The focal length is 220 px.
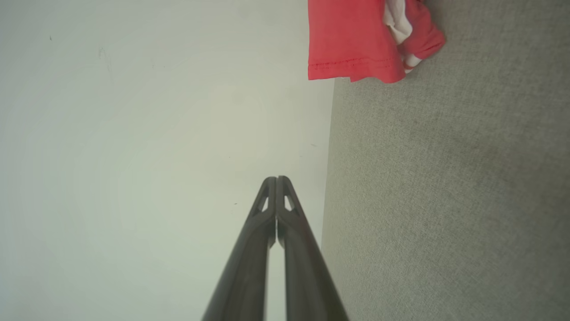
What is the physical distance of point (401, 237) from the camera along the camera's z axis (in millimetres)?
218

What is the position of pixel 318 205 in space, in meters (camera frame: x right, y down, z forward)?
(0.101, 0.084, 0.659)

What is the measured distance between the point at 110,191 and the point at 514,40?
0.780m

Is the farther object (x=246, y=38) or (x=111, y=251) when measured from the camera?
(x=111, y=251)

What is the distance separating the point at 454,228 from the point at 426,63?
0.133 metres

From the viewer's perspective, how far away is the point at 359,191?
0.323m

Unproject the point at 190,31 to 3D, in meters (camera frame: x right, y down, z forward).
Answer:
(-0.206, -0.320, 0.472)

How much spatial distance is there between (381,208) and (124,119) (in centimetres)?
59.8

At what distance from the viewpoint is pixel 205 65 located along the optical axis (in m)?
0.502

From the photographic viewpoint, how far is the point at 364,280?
0.305 m

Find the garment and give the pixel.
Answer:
(352,40)

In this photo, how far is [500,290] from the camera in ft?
0.410

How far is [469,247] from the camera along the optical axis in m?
0.145

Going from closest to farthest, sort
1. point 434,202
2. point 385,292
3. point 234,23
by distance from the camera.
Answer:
point 434,202 < point 385,292 < point 234,23

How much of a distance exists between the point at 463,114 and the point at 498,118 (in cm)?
2.4

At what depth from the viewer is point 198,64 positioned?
1.641 ft

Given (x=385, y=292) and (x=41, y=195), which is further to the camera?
(x=41, y=195)

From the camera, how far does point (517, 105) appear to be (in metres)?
0.112
